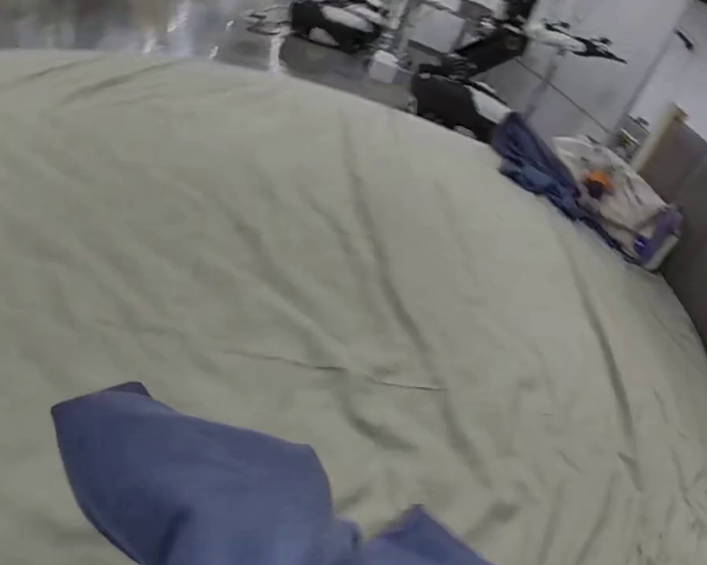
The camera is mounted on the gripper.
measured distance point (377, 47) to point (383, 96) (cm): 132.9
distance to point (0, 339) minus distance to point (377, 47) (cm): -369.3
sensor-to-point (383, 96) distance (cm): 300.8
